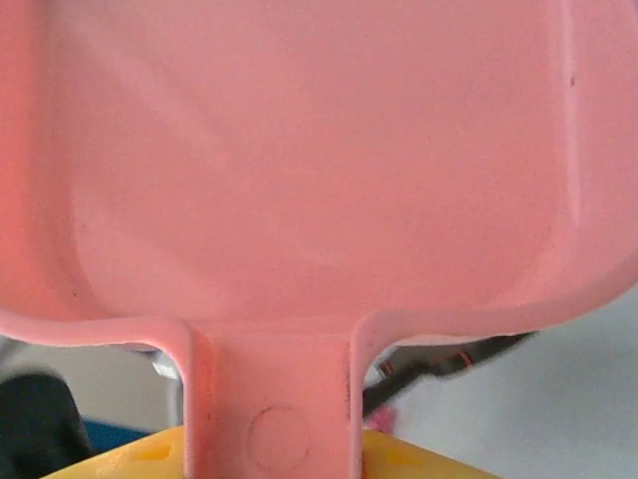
Prompt: How far does the dustpan at (x=302, y=146) sit from the spot at (x=630, y=394)? (Unit: centimetres)
Response: 41.9 cm.

Prompt: Of the two, the spot at (x=111, y=328) and the spot at (x=495, y=252), which is closest to the camera?
Response: The spot at (x=111, y=328).

Prompt: From the camera's point of view, is the spot at (x=630, y=394) or the dustpan at (x=302, y=146) farther away?
Response: The spot at (x=630, y=394).

